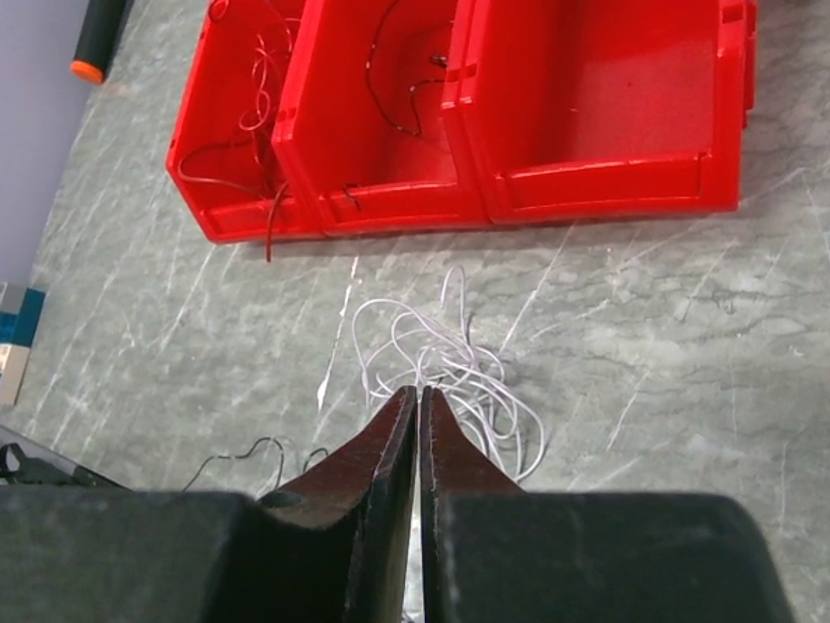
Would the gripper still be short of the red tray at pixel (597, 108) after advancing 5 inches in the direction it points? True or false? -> True.
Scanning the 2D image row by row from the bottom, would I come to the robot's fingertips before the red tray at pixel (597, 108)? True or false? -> True.
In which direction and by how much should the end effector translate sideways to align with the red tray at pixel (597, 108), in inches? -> 3.7 inches right.
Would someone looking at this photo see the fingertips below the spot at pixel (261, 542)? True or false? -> False.
